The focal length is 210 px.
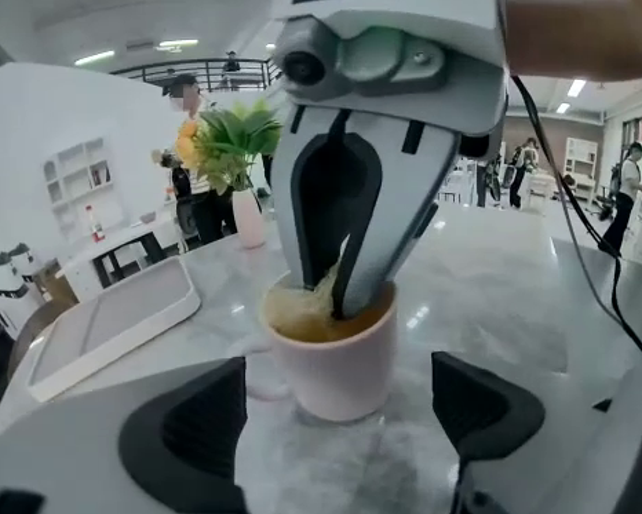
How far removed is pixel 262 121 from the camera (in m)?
0.342

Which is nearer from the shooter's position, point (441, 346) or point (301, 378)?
point (301, 378)

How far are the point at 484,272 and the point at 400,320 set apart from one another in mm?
162

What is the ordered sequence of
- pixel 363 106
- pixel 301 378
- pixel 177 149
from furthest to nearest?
pixel 177 149, pixel 301 378, pixel 363 106

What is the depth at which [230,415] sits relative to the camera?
0.051m

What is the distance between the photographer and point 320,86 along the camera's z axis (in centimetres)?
9.1

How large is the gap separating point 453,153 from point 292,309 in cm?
11.6

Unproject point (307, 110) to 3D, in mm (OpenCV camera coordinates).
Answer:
(-9, -88, 111)

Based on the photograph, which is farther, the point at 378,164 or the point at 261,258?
the point at 261,258

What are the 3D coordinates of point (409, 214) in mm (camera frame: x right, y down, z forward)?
(41, -20, 91)

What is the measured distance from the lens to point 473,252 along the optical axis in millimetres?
299

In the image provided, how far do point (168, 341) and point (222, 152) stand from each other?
1.042 ft

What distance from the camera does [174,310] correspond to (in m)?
0.243

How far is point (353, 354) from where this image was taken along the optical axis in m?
0.106

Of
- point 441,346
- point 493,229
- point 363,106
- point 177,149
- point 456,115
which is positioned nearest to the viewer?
point 456,115

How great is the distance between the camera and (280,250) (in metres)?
0.429

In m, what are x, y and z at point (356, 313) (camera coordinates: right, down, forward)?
(0.020, 0.033, 0.117)

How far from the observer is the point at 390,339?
10.1cm

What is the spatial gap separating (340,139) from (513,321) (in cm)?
24.1

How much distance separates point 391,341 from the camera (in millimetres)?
103

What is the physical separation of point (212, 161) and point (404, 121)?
15.00 inches

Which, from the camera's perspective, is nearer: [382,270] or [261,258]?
[382,270]

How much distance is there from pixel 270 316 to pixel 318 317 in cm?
2.9
